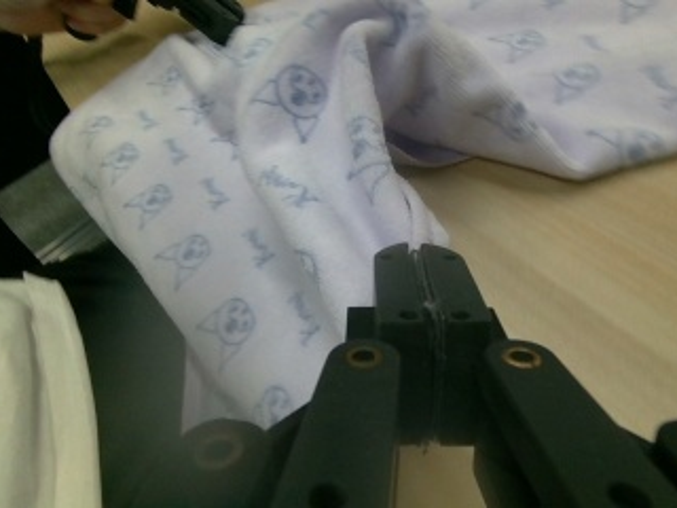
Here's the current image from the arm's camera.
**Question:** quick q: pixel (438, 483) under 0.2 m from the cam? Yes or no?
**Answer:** yes

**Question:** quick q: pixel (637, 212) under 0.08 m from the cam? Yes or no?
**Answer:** no

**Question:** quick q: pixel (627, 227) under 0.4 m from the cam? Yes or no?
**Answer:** yes

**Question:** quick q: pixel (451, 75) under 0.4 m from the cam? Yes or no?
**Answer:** yes

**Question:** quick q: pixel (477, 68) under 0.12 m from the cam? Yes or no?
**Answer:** no

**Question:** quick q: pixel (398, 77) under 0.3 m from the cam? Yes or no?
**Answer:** yes

